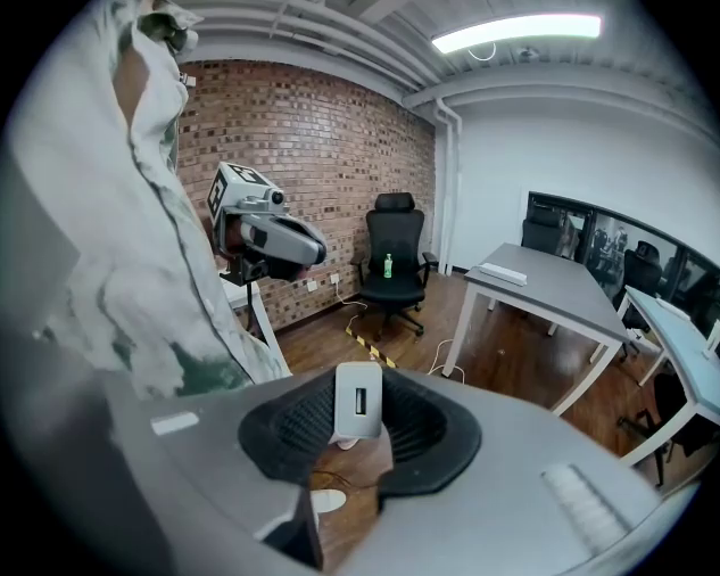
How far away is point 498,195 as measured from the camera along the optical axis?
1491 mm

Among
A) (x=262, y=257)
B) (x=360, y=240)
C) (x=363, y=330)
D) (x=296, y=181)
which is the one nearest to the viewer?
(x=262, y=257)

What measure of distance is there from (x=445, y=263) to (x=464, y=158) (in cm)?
135.9

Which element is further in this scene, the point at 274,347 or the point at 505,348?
the point at 505,348

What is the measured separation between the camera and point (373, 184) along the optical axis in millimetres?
1444

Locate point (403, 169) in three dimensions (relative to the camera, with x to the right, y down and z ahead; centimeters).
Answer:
(46.3, -128.5, 160.9)

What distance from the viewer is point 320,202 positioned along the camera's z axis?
119.6 cm

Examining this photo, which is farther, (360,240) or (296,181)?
(360,240)

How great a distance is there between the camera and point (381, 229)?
4.270ft

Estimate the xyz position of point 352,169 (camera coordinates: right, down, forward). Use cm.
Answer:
(-6.9, -98.4, 125.6)

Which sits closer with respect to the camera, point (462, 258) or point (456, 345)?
point (456, 345)

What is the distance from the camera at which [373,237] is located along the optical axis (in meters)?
1.328

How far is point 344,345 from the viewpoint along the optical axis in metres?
1.233

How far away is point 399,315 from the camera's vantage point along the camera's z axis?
1367mm

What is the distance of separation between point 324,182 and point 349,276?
831 mm

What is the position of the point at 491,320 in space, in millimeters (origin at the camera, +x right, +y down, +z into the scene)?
(1210, 301, 1338)

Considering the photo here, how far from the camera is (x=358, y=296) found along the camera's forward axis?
176.2 cm

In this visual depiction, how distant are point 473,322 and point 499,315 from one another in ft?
1.139

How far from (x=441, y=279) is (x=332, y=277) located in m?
1.415

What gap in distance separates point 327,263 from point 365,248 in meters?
0.435

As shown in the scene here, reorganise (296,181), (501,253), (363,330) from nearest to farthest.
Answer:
(501,253), (296,181), (363,330)

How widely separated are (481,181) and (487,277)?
1.760m

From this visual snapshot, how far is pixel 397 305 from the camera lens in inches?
44.19
